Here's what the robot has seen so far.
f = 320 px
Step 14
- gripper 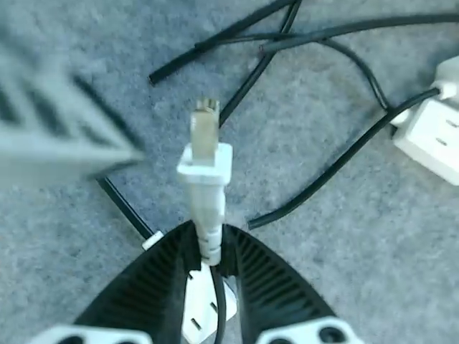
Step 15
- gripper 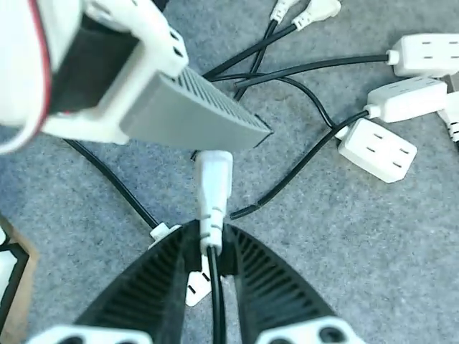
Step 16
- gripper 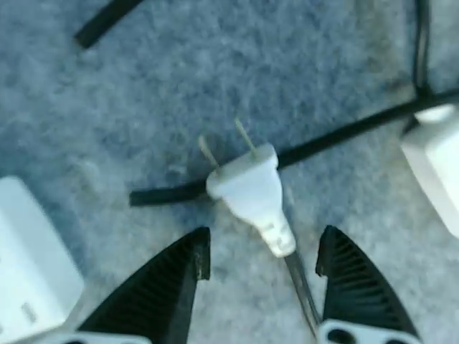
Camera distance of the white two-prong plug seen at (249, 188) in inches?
5
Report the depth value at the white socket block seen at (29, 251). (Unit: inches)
4
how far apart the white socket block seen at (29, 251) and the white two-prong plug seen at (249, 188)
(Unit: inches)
3
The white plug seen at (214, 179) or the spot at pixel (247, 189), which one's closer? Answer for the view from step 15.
white plug seen at (214, 179)
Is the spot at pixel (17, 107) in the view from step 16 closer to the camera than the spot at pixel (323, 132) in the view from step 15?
Yes
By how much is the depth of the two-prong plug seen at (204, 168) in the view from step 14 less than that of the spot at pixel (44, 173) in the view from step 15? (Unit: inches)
6
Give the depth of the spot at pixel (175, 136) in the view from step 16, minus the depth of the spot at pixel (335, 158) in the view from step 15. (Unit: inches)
-6
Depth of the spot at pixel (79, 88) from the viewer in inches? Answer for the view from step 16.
5
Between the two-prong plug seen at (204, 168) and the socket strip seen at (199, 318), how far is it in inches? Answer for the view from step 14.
5
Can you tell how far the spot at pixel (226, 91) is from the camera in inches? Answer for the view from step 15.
11
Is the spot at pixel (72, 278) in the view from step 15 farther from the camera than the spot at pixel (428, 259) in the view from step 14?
Yes
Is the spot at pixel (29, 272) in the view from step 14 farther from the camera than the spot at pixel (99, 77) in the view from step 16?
Yes
